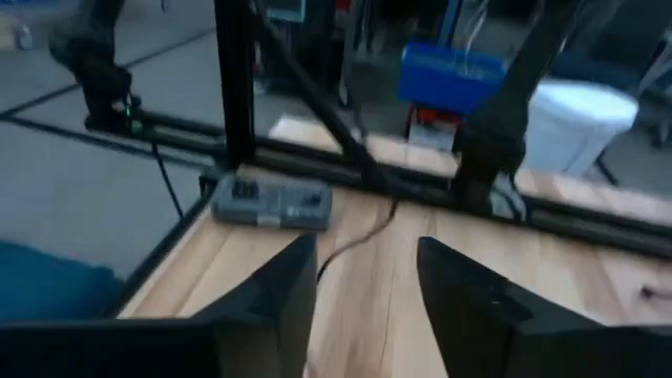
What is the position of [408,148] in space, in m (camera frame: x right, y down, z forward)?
(0.135, -0.080, 0.644)

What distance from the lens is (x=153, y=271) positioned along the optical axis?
1.227 feet

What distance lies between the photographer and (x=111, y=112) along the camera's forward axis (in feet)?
1.799

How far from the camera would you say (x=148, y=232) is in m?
1.372

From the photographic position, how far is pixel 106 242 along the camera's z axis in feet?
4.305

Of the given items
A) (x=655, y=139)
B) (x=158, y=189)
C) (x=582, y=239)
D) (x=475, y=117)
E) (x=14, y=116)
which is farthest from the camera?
(x=655, y=139)

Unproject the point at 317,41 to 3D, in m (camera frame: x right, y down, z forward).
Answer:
(-0.137, -1.022, 2.321)

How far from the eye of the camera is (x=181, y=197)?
155.0cm

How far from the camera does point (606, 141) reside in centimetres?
143.2

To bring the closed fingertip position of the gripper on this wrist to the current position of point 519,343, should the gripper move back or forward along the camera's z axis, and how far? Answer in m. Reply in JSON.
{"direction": "back", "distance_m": 0.052}

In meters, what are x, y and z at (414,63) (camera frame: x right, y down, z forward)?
(0.398, -0.661, 1.762)

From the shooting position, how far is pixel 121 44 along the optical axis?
2.819 m

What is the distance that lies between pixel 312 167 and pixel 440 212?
0.683 ft

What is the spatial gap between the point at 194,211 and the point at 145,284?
118 millimetres

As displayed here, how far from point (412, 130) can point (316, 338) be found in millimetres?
1832

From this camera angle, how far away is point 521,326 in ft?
0.188

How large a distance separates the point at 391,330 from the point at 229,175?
0.953 feet

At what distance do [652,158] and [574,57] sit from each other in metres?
0.949

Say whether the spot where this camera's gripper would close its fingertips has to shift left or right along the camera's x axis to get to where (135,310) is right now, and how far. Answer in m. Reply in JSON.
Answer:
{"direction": "left", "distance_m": 0.212}

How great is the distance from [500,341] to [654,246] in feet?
1.949

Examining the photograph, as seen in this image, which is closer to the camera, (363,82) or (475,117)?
(475,117)

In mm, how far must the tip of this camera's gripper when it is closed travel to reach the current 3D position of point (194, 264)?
336

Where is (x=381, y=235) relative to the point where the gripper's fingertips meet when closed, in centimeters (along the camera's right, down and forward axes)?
(4.9, 4.2, 34.9)

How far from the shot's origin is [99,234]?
52.57 inches

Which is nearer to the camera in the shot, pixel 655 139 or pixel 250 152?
pixel 250 152

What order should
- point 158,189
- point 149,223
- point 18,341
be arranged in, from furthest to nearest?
point 158,189 > point 149,223 > point 18,341

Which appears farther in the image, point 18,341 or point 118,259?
point 118,259
